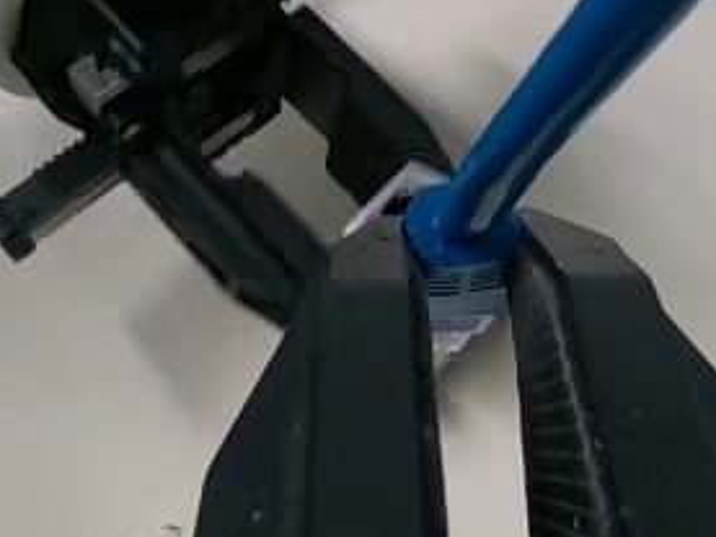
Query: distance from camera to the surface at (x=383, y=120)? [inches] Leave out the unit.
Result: 7.9
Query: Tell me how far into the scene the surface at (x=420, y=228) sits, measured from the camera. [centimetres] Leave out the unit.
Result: 9.5
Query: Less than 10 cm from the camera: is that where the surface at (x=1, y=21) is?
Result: Nope.
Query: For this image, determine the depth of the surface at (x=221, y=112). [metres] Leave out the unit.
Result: 0.215
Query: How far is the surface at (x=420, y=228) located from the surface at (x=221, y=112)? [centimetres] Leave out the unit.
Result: 12.9
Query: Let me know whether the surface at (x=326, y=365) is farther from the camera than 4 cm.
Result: Yep.
